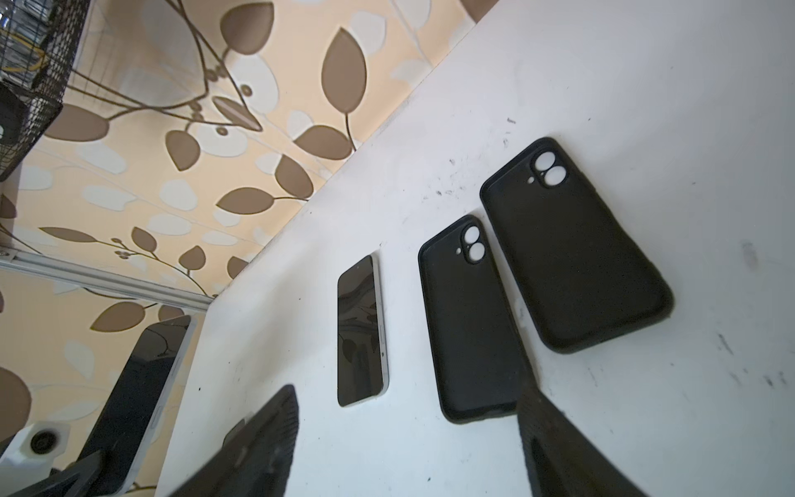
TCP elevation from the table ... 5 in
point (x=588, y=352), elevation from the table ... 0 in
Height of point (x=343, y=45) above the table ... 4 in
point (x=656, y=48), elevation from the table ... 0 in
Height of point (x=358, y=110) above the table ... 1 in
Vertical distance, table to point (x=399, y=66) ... 1 in
